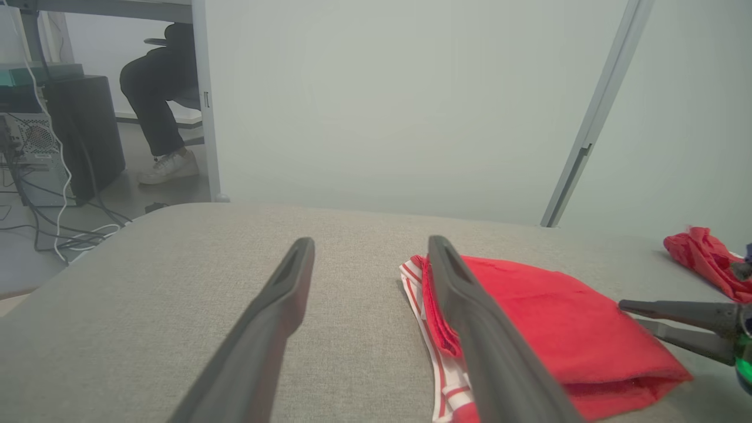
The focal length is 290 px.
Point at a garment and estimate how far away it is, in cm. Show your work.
Location: (160, 74)
Edges: (155, 48), (166, 154)
Size in the image = √((166 − 155)² + (154 − 48)²) = 107 px
Real size ≈ 50.7 cm
Distance = focal length × real size / size in the image = 290 × 50.7 / 107 = 137.4 cm
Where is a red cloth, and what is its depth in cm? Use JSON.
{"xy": [695, 248], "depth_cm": 45.4}
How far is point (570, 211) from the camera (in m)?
0.92
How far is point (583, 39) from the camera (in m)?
0.70
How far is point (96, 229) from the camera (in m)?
1.04
